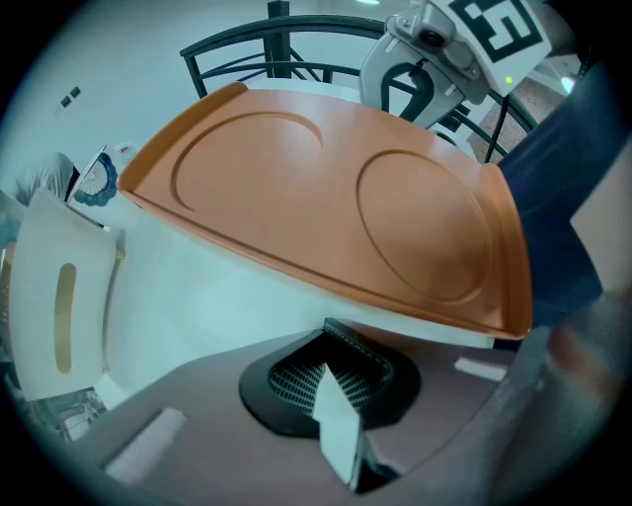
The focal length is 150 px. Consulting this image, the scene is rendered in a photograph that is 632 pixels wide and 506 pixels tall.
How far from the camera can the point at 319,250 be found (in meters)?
0.055

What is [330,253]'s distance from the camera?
55 millimetres

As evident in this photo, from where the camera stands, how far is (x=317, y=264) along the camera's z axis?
0.176 feet

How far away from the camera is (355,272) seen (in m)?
0.054

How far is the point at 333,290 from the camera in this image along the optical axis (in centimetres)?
5.0

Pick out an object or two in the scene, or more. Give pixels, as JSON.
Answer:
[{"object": "box", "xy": [326, 212]}]

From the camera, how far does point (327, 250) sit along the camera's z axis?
5.5cm

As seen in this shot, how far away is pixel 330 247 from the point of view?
0.056 meters
